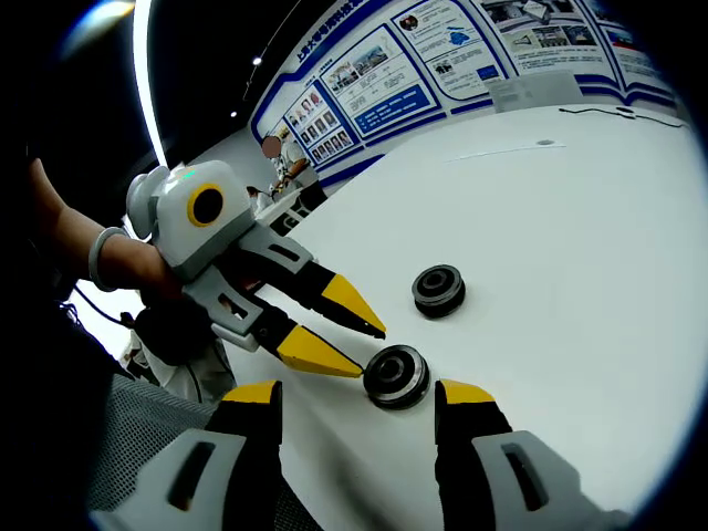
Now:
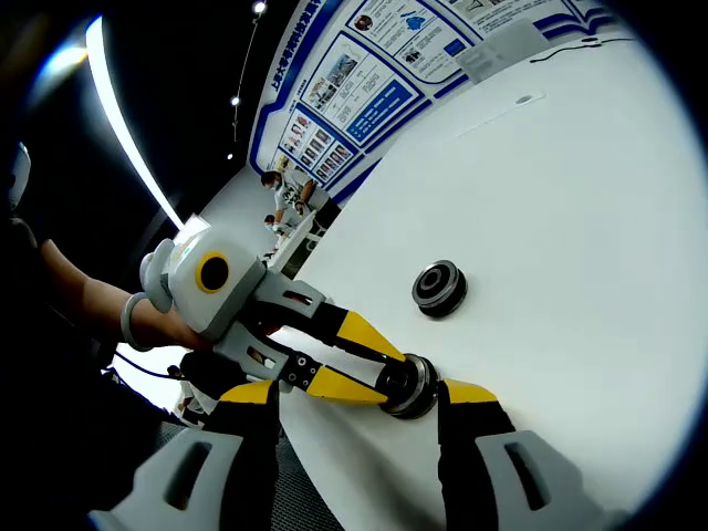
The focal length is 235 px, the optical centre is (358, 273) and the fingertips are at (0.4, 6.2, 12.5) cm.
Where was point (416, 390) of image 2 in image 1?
[412, 383]
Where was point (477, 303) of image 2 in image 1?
[476, 312]
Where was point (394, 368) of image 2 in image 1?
[388, 358]
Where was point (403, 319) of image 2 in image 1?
[399, 312]
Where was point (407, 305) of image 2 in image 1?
[402, 300]
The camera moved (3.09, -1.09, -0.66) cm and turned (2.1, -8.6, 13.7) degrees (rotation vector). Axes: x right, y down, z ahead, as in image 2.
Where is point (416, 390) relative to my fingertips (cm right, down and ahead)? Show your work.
Same point in image 1: (412, 383)
Lens distortion: large, but it has little effect on this depth
Without the rotation = (412, 383) rotated by (-2.1, 8.6, -13.7) degrees = (480, 379)
Shift in x = 480 - 416 = 64 px
Pixels from centre = 480 - 358 = 122 px
Depth = (focal length * move right - pixels from centre * move ahead) / shift = (235 * 3.09 - 122 * (-0.66)) / 64 = (726.15 - (-80.52)) / 64 = 806.67 / 64 = 12.6 cm
Right of the camera ≈ 3.5 cm
Down from the camera ≈ 7.0 cm
Offset = (right, down, depth) - fingertips = (3.5, 7.0, 12.6) - (0.4, 6.2, 12.5) = (3.1, 0.8, 0.1) cm
Between the fingers? maybe
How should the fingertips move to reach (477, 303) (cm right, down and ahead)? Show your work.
Same point in image 1: (476, 312)
Lens distortion: small
Without the rotation = (476, 312) rotated by (-2.1, 8.6, -13.7) degrees = (532, 288)
Shift in x = 532 - 477 = 55 px
Pixels from centre = 532 - 358 = 174 px
Depth = (focal length * move right - pixels from centre * move ahead) / shift = (235 * 3.09 - 174 * (-0.66)) / 55 = (726.15 - (-114.84)) / 55 = 840.99 / 55 = 15.3 cm
Right of the camera ≈ 8.6 cm
Down from the camera ≈ 2.2 cm
Offset = (right, down, depth) - fingertips = (8.6, 2.2, 15.3) - (0.4, 6.2, 12.5) = (8.2, -4.0, 2.8) cm
Between the fingers? no
